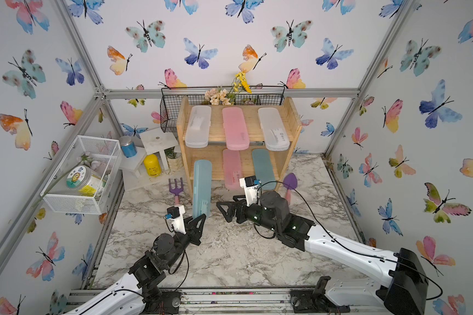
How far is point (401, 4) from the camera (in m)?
0.72
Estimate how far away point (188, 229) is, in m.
0.66
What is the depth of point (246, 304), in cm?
75.3
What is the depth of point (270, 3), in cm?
72.9
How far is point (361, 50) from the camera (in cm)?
83.8
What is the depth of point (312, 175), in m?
1.14
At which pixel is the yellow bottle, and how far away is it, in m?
(153, 168), 1.060 m
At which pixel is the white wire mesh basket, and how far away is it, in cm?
(85, 182), 63.7 cm
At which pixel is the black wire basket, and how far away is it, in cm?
(170, 98), 95.4 cm
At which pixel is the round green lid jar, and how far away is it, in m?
(81, 177), 0.639 m
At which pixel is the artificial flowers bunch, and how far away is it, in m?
(218, 96), 0.829 m
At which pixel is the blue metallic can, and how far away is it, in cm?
(128, 147), 97.4 cm
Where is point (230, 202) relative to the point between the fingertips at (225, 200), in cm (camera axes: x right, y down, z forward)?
1.1, -0.6, -9.6
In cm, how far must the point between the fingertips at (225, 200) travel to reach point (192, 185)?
12.6
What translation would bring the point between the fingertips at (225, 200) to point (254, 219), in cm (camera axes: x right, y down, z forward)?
8.6, 4.4, -9.7
